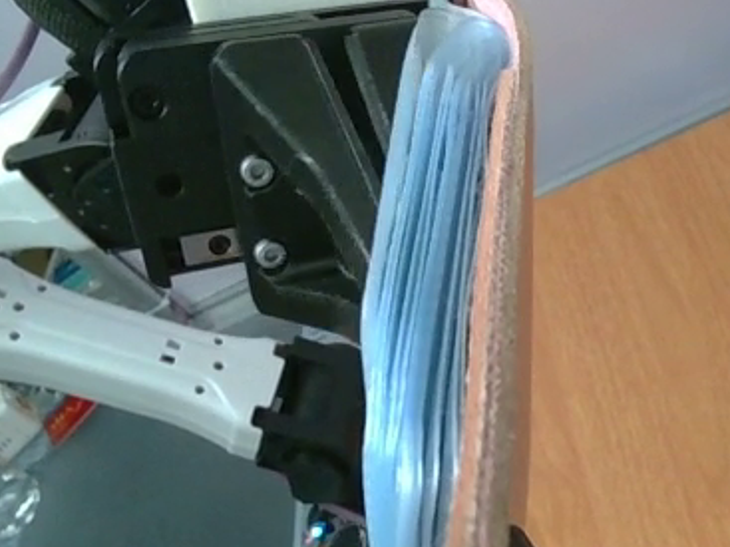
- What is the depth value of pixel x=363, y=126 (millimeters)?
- It's roughly 166 millimeters from the lens.
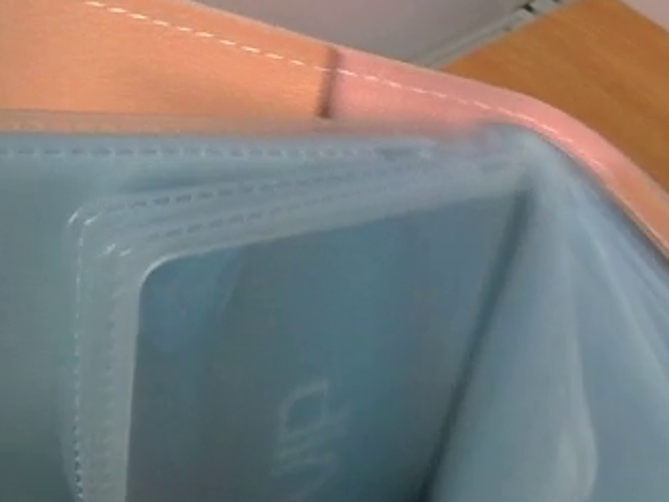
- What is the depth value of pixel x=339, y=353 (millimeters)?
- It's roughly 91 millimeters from the lens.
